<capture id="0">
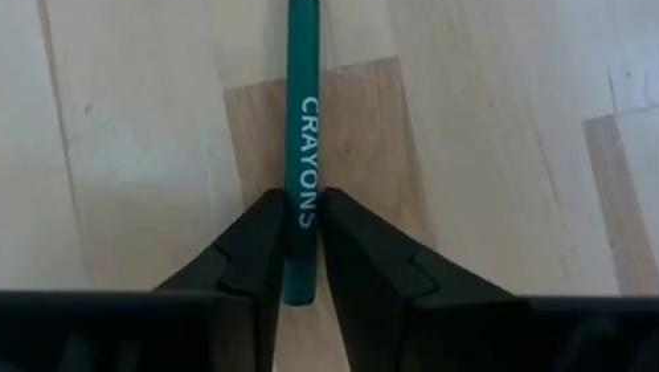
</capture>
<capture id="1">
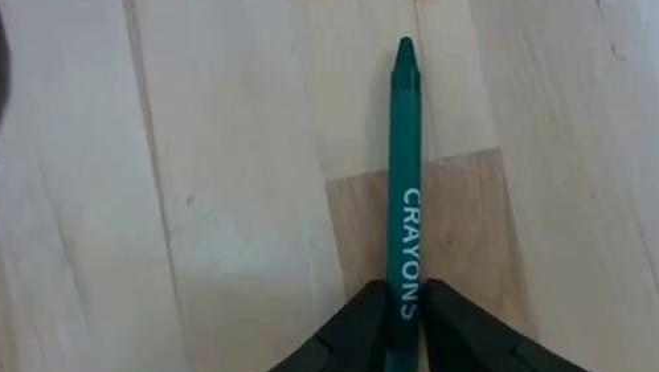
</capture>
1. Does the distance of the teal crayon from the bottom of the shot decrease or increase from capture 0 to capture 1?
decrease
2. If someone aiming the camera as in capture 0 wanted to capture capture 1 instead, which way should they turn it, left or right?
left
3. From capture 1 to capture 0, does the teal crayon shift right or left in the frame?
left
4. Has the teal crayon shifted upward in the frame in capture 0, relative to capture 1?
yes
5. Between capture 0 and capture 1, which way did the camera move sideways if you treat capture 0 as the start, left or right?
left
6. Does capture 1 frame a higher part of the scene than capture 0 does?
yes
